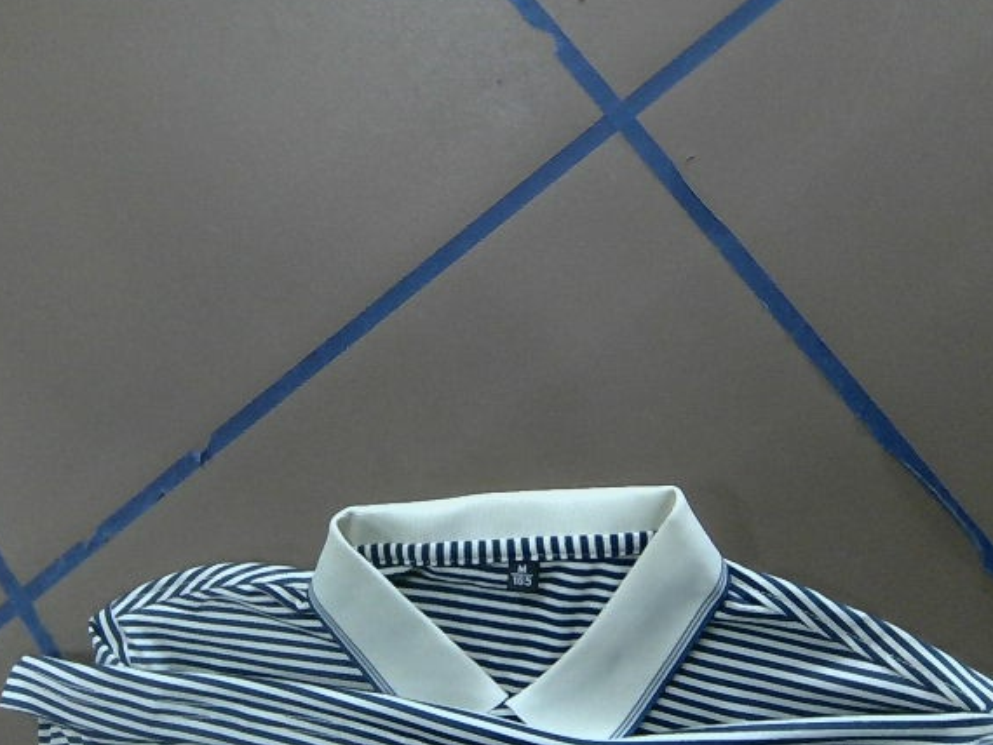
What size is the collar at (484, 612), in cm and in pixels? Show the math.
True size ≈ 17.5 cm
Opposite edges: (319, 612), (711, 612)
Apparent size = 711 - 319 = 392 px
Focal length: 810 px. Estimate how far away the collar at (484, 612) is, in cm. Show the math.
Distance = focal length × true size / apparent size = 810 × 17.5 / 392 = 36.2 cm
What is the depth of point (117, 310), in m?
0.423
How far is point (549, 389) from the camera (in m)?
0.382
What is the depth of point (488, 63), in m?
0.398
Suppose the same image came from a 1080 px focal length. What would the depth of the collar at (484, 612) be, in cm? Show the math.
Distance = focal length × true size / apparent size = 1080 × 17.5 / 392 = 48.2 cm
